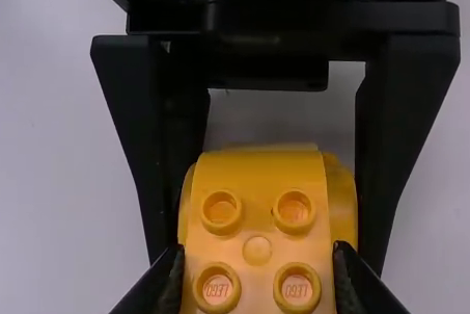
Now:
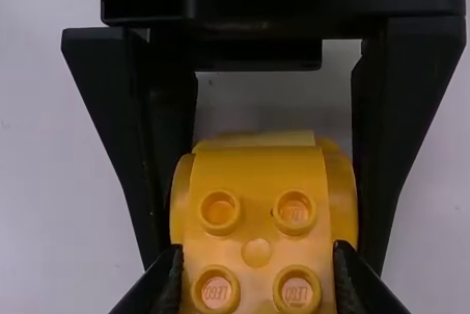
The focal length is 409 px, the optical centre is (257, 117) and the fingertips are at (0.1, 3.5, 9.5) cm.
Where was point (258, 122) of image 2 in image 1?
[265, 137]
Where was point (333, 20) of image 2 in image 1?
[339, 36]
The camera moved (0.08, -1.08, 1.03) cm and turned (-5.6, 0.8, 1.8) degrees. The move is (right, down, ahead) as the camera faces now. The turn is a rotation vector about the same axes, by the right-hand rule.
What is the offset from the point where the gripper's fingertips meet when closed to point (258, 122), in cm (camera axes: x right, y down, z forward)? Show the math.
Same point in image 1: (265, 137)
Lens distortion: small
Without the rotation = (265, 137) rotated by (5.6, -0.8, -1.8) degrees = (259, 97)
Shift in y = 97 - 122 = -25 px
Pixels from centre = 97 - 117 = -20 px
Depth = (focal length * move down - pixels from centre * move ahead) / shift = (409 * (-1.08) - (-20) * 1.03) / (-25) = (-441.72 - (-20.6)) / (-25) = -421.12 / (-25) = 16.8 cm
Right of the camera = (x - centre x) * depth / focal length = (258 - 257) * 16.8 / 409 = 0.0 cm
Down from the camera = (y - centre y) * depth / focal length = (122 - 117) * 16.8 / 409 = 0.2 cm
Offset = (right, down, depth) - fingertips = (0.0, 0.2, 16.8) - (0.1, 3.5, 9.5) = (-0.1, -3.3, 7.3) cm
Between the fingers? no
